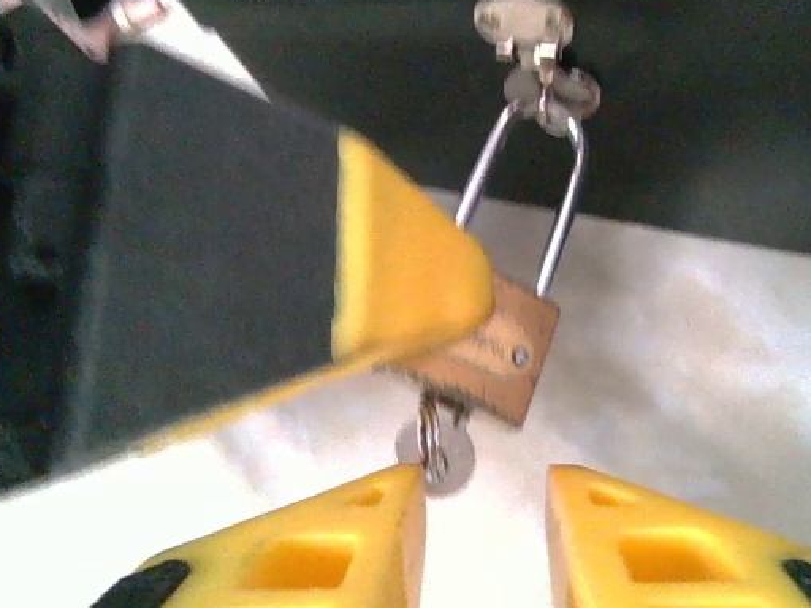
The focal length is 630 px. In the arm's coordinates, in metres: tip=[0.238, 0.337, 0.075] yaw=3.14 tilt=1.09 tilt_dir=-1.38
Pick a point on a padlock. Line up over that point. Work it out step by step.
Padlock: pixel (488, 372)
Going straight down, the gripper lands at: (580, 563)
Offset right in the picture ≈ -0.002 m
Offset up in the picture ≈ 0.025 m
Picture right, in the arm's axes = (cos(yaw), sin(yaw)) = (cos(3.14), sin(3.14)) = (-1.000, 0.002)
Picture up, in the arm's axes = (-sin(yaw), cos(yaw)) = (-0.002, -1.000)
Move = offset right * picture right + offset up * picture up = -0.002 * (-1.000, 0.002) + 0.025 * (-0.002, -1.000) = (0.002, -0.025) m
New position = tip + move = (0.238, 0.337) + (0.002, -0.025) = (0.240, 0.312) m
Distance to move = sqrt(0.002^2 + (-0.025)^2) = 0.025 m
Already lined up (within 0.02 m)? 0.025 >= 0.02, so no
